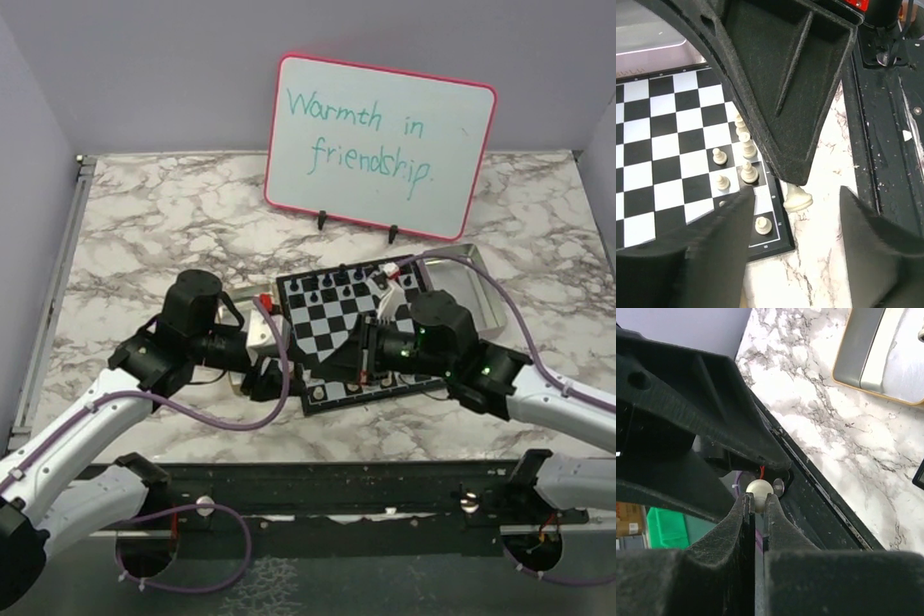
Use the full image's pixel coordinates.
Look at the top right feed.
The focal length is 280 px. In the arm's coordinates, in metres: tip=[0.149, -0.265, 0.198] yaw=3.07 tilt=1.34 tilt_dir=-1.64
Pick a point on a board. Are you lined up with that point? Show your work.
Board: pixel (651, 148)
Spot straight below the gripper: (796, 192)
Error right in the picture ≈ -0.184 m
Error up in the picture ≈ 0.111 m
Picture right, in the arm's axes = (cos(yaw), sin(yaw)) = (cos(3.07), sin(3.07)) = (-0.997, 0.072)
Picture up, in the arm's axes = (-sin(yaw), cos(yaw)) = (-0.072, -0.997)
Move = error right × picture right + error up × picture up = -0.184 × (-0.997, 0.072) + 0.111 × (-0.072, -0.997) = (0.175, -0.124) m
New position = tip + move = (0.149, -0.265) + (0.175, -0.124) = (0.324, -0.389) m
Distance to move = √(0.175² + (-0.124)²) = 0.214 m
Lined up (within 0.02 m)? 0.214 ≥ 0.02, so no
